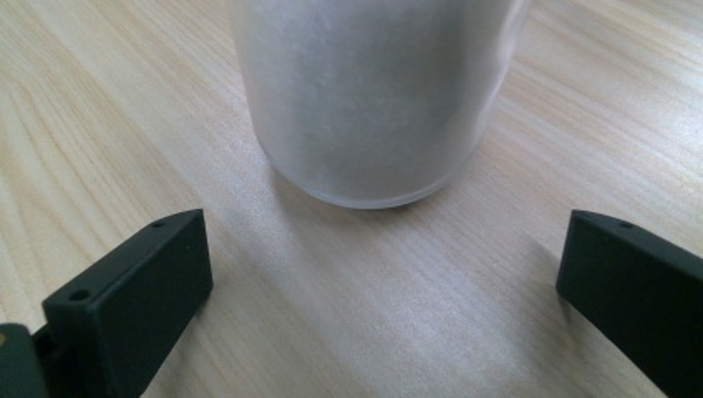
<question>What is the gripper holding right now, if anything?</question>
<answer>Nothing, it's open</answer>
<question>Tell me how far into the scene the spot at (373,92) sits, measured from the camera. Use meters. Digits only.</question>
<answer>0.091</answer>
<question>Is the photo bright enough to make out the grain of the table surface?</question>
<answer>Yes, the light is good enough to see the grain clearly.</answer>
<question>At what distance from the camera does pixel (126,199) appear, in meters? Digits only.</question>
<answer>0.144</answer>
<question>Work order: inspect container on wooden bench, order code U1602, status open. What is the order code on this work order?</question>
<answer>The order code is U1602.</answer>
<question>Seen from the camera, which is farther off, pixel (194,108) or pixel (446,48)?</question>
<answer>pixel (194,108)</answer>
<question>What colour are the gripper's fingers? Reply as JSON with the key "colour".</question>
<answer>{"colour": "black"}</answer>
<question>Please identify which of pixel (65,160) and pixel (473,80) is nearest the camera.</question>
<answer>pixel (473,80)</answer>
